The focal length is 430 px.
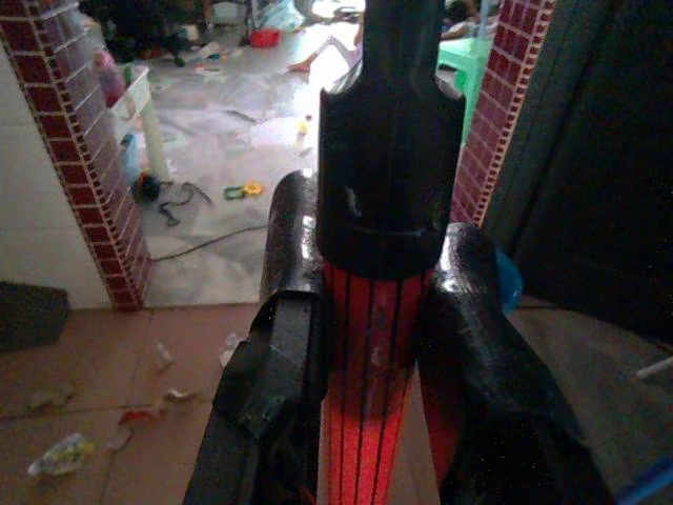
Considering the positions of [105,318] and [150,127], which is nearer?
[105,318]

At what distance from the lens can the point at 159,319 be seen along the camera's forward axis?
3.447 ft

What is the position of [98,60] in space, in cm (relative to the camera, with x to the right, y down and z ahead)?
(-59.1, -45.8, 103.5)

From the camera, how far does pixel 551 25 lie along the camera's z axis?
79.7cm

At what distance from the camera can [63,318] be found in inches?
40.09

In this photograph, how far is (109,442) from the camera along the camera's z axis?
821 millimetres

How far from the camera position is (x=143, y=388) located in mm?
908

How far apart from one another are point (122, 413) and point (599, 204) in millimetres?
1120

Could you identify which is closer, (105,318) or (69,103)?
(69,103)

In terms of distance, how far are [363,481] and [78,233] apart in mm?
997

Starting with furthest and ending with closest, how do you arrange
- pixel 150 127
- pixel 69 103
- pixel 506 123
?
pixel 150 127 → pixel 506 123 → pixel 69 103

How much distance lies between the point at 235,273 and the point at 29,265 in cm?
47.1

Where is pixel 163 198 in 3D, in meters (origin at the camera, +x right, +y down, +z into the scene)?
(-0.608, -0.175, 1.457)

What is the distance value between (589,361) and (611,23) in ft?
2.38

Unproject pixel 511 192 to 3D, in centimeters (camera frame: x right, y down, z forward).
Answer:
(40.5, -13.8, 102.4)

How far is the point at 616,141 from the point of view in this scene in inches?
34.81

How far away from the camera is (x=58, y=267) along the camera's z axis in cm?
97.6

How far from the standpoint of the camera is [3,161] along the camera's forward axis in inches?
31.72

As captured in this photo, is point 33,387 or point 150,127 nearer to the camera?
point 33,387

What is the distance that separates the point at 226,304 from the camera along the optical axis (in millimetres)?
1106

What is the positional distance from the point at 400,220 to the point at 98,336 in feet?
3.68

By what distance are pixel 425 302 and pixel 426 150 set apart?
2.9cm

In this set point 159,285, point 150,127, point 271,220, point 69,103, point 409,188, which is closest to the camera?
point 409,188
